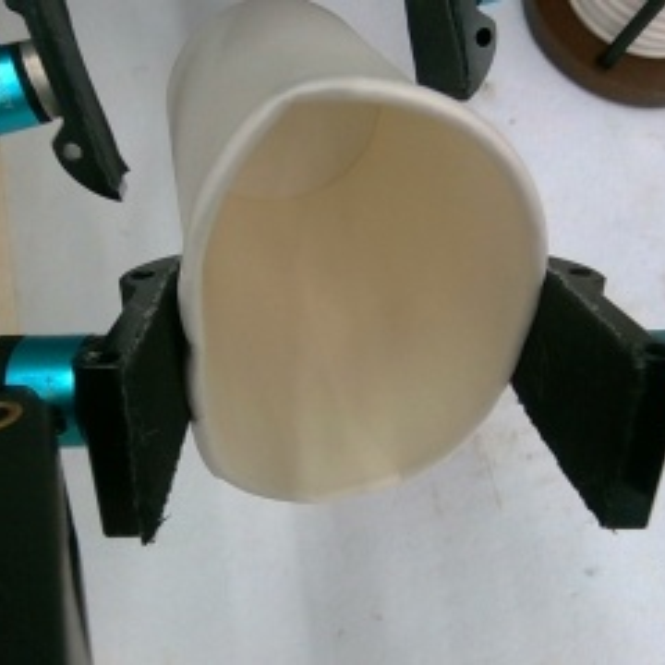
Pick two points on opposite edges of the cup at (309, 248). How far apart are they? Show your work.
Real size ≈ 5.4 cm
Endpoints: (183, 256), (543, 235)
Size in pixels = √((543 - 183)² + (256 - 235)²) = 361 px
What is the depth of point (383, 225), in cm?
14.6
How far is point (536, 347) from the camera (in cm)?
10.2
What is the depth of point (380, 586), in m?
0.217
